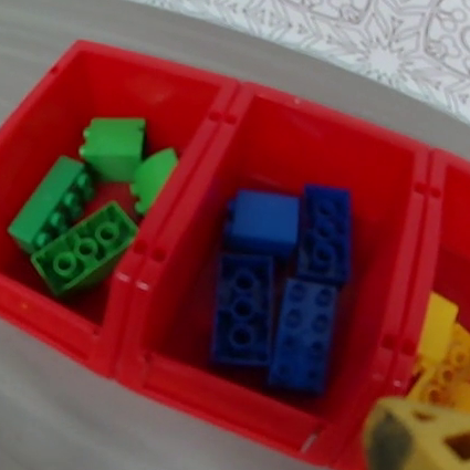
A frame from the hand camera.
Query: Quick check: fingertips to the containers at (72, 334), along the approach axis, how far? [m] Reply in plain English.
Result: 0.117 m more.
Query: gripper to the containers at (72, 334): go left or go right? Reply in plain English.
Result: Left, judging by the image.
